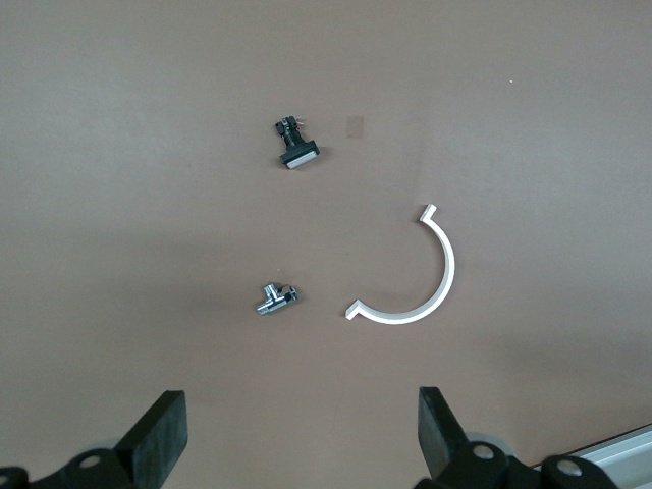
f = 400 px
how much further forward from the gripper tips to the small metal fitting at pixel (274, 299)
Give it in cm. ~38.3 centimeters
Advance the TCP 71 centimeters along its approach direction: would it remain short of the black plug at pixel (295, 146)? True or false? false
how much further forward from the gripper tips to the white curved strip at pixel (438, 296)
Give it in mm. ~378 millimeters
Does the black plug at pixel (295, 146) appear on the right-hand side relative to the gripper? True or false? false
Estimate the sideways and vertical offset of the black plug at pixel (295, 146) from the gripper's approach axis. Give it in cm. left by 3.4 centimeters; up by 16.5 centimeters
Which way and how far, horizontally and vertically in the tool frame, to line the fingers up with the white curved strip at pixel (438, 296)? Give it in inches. right by 6.3 inches; down by 1.5 inches
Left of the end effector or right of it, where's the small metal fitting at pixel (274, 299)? left
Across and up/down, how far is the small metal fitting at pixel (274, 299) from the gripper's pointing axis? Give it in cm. left by 6.6 centimeters; down by 4.1 centimeters
